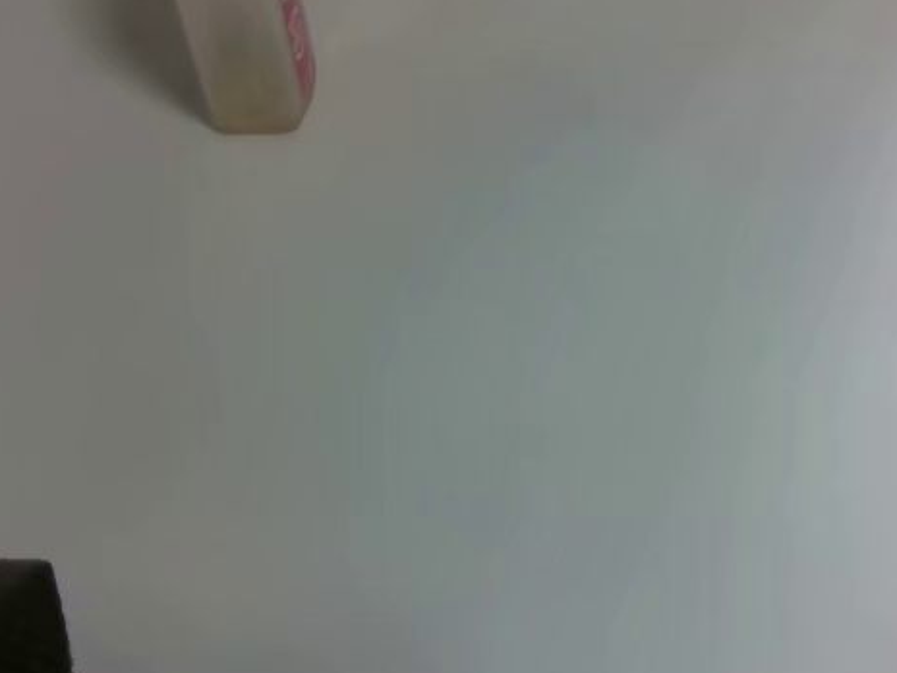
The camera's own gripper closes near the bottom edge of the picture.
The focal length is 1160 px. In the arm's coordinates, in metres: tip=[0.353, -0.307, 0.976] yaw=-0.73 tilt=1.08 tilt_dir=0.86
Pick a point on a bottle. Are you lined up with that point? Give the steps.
Bottle: pixel (236, 14)
Where the gripper would land if lowered straight down: below the image
Error right in the image ≈ -0.120 m
Error up in the image ≈ 0.337 m
Image right, in the arm's axes = (cos(yaw), sin(yaw)) = (cos(-0.73), sin(-0.73)) = (0.745, -0.667)
Image up, in the arm's axes = (-sin(yaw), cos(yaw)) = (0.667, 0.745)
Move = error right × image right + error up × image up = -0.120 × (0.745, -0.667) + 0.337 × (0.667, 0.745) = (0.135, 0.331) m
Goal = tip + move = (0.353, -0.307) + (0.135, 0.331) = (0.488, 0.024) m
Length of the move = √(0.135² + 0.331²) = 0.357 m
Lined up (within 0.02 m)? 0.357 ≥ 0.02, so no
